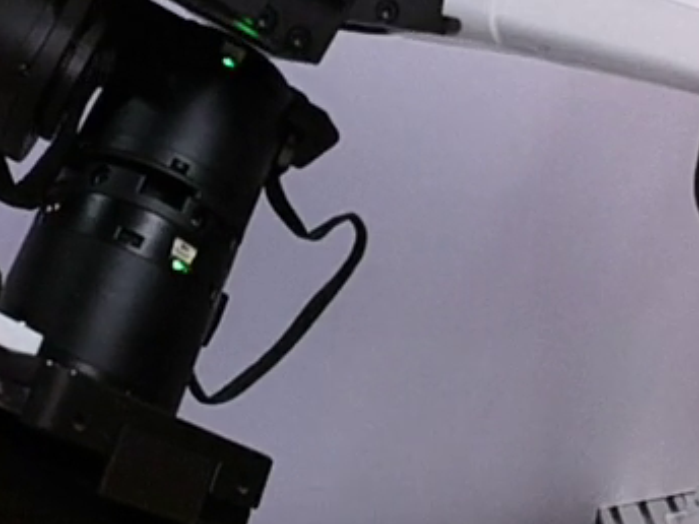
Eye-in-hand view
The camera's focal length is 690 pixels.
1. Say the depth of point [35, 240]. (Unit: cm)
It's about 16.8 cm away.
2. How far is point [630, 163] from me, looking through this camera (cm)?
It's roughly 51.1 cm from the lens.
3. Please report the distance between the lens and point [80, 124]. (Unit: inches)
The depth is 7.1 in.
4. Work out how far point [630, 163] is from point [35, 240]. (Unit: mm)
Estimated: 463 mm.
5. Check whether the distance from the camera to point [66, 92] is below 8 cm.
nope
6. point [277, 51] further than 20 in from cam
nope
